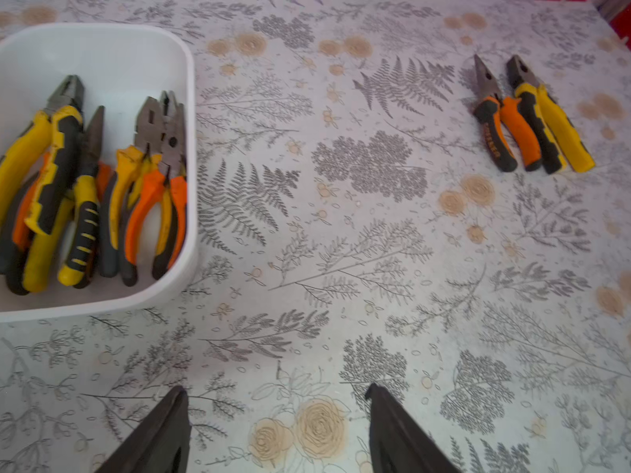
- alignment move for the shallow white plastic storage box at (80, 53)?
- Left by 7.7 inches, up by 5.0 inches
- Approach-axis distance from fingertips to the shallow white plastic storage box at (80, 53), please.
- 9.5 inches
